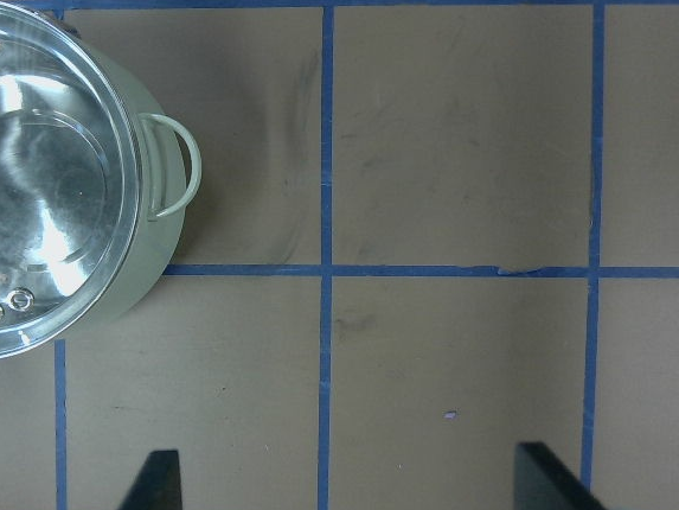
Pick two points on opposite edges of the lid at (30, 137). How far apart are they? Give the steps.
Actual size ≈ 22.1 cm
Opposite edges: (30, 12), (30, 346)
Size in the image = 346 - 12 = 334 px
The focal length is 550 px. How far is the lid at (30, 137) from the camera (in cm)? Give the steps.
Depth = focal length · actual size / size in the image = 550 · 22.1 / 334 = 36.4 cm
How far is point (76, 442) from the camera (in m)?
0.505
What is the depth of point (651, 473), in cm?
48.7
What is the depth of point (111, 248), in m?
0.366
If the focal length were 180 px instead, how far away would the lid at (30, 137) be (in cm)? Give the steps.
Depth = focal length · actual size / size in the image = 180 · 22.1 / 334 = 11.9 cm
